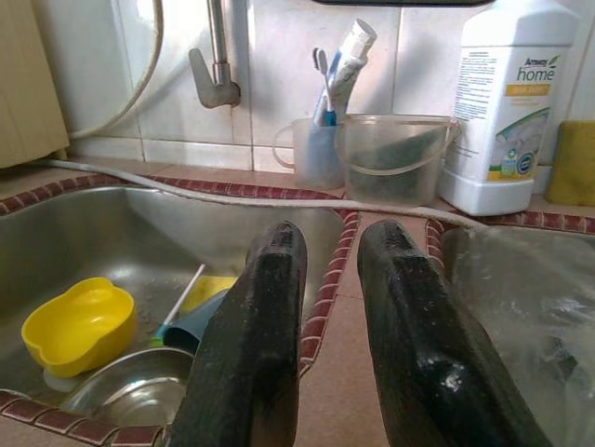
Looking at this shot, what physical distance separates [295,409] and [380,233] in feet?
0.147

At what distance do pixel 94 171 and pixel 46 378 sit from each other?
0.288m

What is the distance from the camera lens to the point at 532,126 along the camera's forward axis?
1.167 ft

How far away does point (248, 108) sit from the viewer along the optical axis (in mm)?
522

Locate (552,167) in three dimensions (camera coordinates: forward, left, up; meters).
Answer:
(0.421, -0.290, 0.059)

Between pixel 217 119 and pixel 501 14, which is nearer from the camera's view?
pixel 501 14

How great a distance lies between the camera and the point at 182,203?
0.498 metres

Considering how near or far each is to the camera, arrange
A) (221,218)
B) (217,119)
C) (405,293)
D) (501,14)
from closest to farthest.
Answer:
(405,293) → (501,14) → (221,218) → (217,119)

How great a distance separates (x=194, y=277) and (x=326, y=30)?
35.5 cm

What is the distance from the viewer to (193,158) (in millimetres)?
577

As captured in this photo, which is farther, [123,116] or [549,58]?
[123,116]

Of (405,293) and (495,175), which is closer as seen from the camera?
(405,293)

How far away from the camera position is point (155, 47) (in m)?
0.477

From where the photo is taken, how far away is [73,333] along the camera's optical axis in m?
0.411

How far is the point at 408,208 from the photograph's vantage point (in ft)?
1.274

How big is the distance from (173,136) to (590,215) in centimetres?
54.6

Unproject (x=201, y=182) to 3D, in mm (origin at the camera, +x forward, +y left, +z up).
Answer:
(508, 130, 49)

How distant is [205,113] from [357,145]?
26.2 centimetres

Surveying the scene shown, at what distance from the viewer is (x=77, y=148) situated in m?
0.624

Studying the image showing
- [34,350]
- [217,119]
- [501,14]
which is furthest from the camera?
[217,119]

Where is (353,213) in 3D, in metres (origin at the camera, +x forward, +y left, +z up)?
(0.403, -0.061, 0.006)

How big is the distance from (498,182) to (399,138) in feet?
0.361

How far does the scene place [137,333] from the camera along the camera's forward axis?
43.5cm
